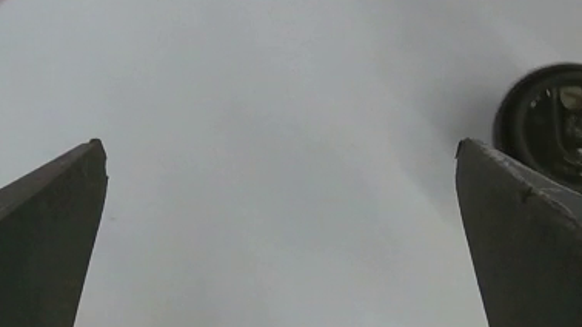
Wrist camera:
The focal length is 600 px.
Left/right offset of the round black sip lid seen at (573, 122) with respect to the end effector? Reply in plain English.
The arm's lateral step to align the jaws with the round black sip lid seen at (573, 122) is 17.1 cm right.
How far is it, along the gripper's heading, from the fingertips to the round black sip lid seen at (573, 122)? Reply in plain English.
The forward distance from the fingertips along the gripper's axis to the round black sip lid seen at (573, 122) is 12.1 cm.
